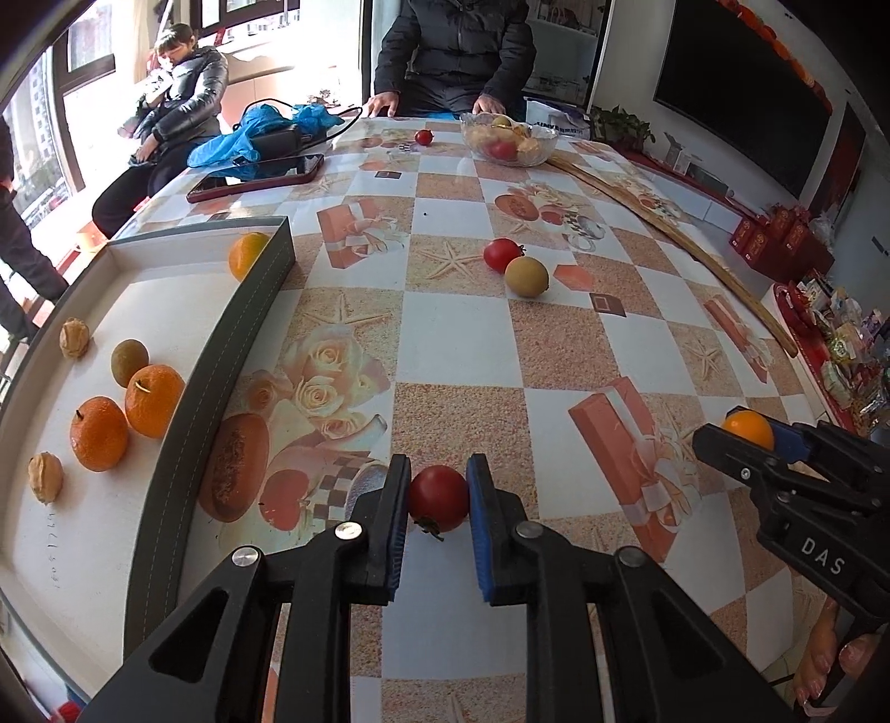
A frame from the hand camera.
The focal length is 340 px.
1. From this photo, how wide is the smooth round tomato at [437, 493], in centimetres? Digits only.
2.1
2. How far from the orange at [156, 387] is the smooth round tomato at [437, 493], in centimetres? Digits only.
12.9
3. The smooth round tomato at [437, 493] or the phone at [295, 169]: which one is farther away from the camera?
phone
